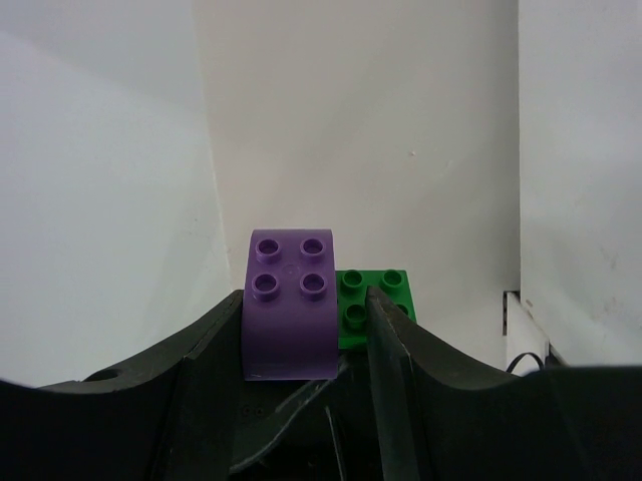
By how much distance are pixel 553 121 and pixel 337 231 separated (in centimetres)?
40.0

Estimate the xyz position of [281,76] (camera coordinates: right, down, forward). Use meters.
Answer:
(-0.074, -0.299, 0.708)

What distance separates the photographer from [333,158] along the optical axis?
2.401ft

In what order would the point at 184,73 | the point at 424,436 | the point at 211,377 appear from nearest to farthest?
the point at 424,436
the point at 211,377
the point at 184,73

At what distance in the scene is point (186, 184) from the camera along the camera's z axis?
82.4cm

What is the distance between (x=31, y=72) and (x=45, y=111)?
0.078 metres

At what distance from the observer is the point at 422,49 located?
670 mm

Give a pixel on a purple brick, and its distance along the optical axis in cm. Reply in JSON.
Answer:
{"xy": [291, 306], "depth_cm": 12.9}

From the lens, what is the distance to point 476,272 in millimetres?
755

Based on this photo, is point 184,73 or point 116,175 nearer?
point 184,73

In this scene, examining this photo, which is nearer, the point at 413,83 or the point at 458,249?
the point at 413,83

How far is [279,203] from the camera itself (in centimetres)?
76.4

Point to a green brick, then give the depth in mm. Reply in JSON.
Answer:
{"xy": [355, 299], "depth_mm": 149}

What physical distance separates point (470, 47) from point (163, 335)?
0.871 m

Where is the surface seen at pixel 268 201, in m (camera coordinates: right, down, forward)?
(-0.105, -0.080, 0.765)

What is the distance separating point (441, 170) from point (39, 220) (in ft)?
2.878

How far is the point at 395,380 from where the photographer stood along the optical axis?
0.273 ft

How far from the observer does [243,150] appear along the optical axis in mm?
747

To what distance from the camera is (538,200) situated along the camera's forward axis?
563mm
